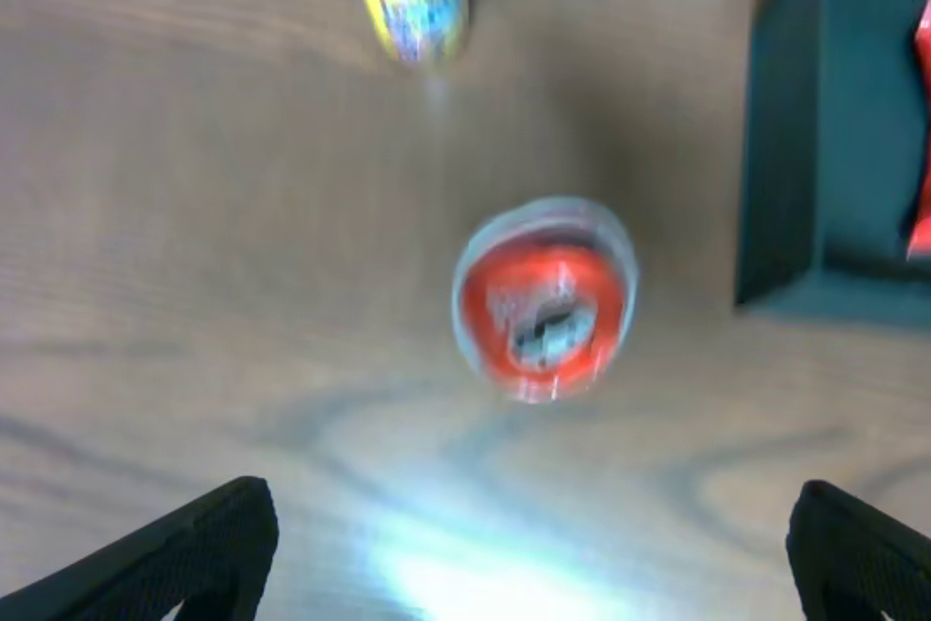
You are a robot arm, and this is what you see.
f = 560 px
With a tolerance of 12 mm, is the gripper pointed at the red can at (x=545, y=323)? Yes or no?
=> No.
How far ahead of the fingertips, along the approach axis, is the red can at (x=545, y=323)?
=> 116 mm ahead.
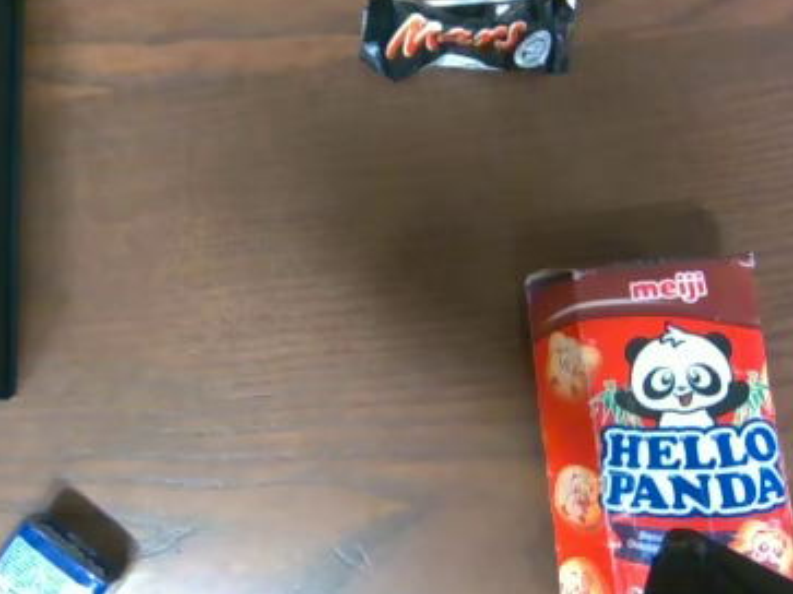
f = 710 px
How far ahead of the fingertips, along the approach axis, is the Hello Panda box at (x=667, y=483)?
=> 106 mm ahead.
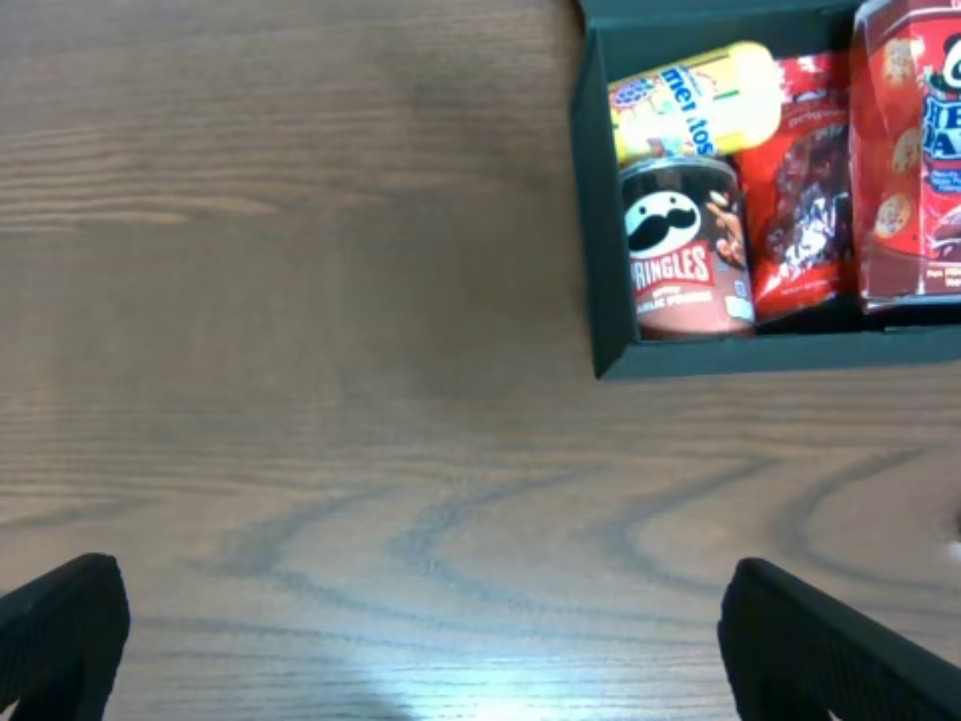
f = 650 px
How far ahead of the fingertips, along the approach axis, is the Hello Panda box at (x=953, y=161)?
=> 228 mm ahead.
